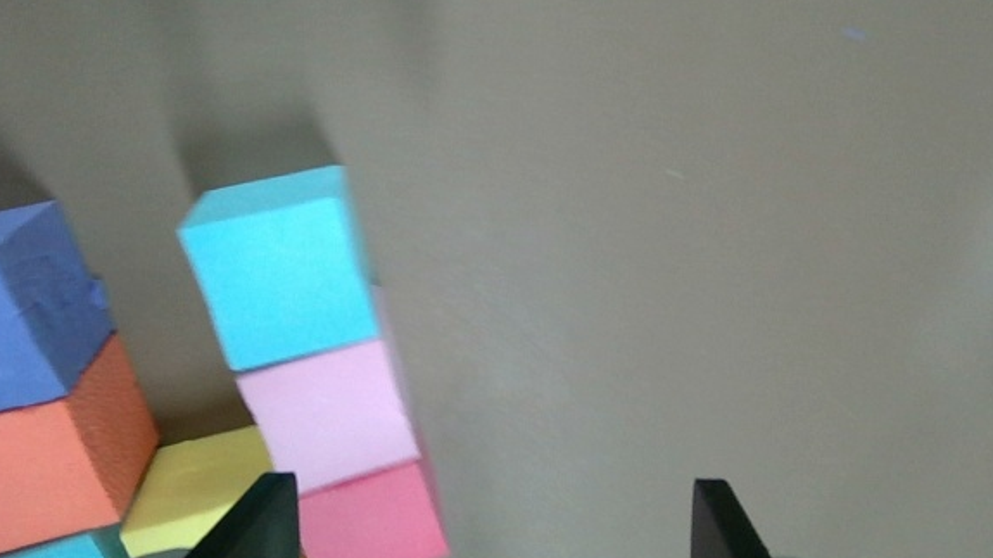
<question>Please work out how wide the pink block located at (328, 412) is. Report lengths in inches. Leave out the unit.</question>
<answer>2</answer>
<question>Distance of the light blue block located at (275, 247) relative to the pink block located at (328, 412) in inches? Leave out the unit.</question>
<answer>3</answer>
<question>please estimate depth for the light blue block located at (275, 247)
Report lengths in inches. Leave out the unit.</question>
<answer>10</answer>
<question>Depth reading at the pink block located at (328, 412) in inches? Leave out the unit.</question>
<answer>11</answer>
